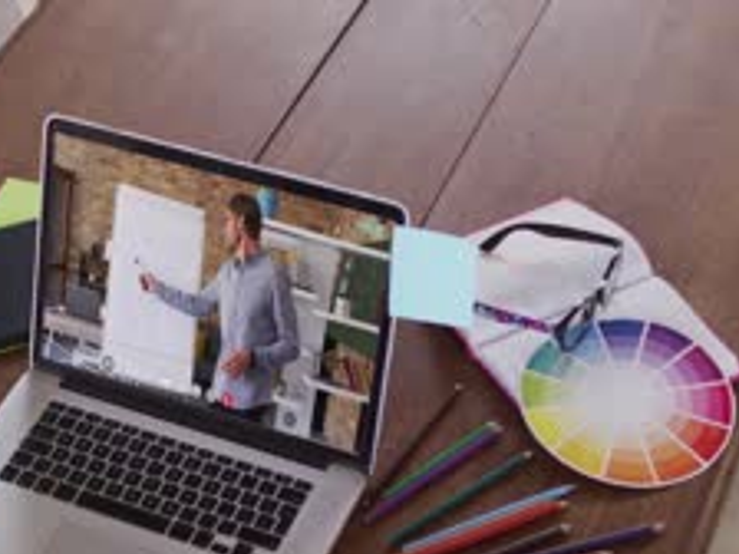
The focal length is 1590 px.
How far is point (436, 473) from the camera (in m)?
1.34
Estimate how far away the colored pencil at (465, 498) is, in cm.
132.1
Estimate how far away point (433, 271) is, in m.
1.33
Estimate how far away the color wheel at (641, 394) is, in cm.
138.2
